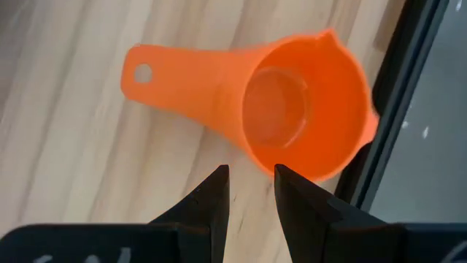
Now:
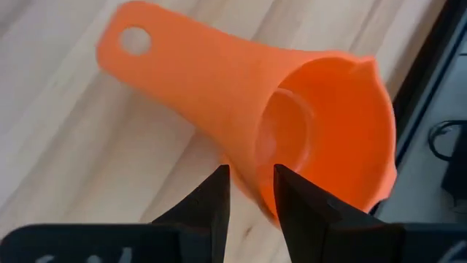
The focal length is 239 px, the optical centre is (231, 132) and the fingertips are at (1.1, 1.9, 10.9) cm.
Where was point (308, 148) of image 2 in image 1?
[306, 113]
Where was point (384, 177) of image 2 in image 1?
[365, 122]
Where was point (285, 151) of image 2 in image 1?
[286, 121]
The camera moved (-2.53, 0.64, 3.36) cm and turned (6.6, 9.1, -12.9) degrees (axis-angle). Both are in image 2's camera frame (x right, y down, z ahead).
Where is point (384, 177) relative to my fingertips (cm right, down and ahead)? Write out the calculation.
Same point in image 1: (365, 122)
Lens distortion: small
With the camera's turn undone = (365, 122) rotated by (-6.6, -9.1, 12.9) degrees = (316, 173)
Shift in x = 316 - 384 = -68 px
Pixels from centre = 316 - 231 = 85 px
Depth = (focal length · move right - pixels from centre · move ahead) / shift = (239 · (-2.53) - 85 · 3.36) / (-68) = (-604.67 - 285.6) / (-68) = -890.27 / (-68) = 13.1 cm
Right of the camera = (x - centre x) · depth / focal length = (384 - 231) · 13.1 / 239 = 8.4 cm
Down from the camera = (y - centre y) · depth / focal length = (177 - 132) · 13.1 / 239 = 2.5 cm
Offset = (right, down, depth) - fingertips = (8.4, 2.5, 13.1) - (1.1, 1.9, 10.9) = (7.3, 0.6, 2.2) cm
Is that point where the fingertips would close? no
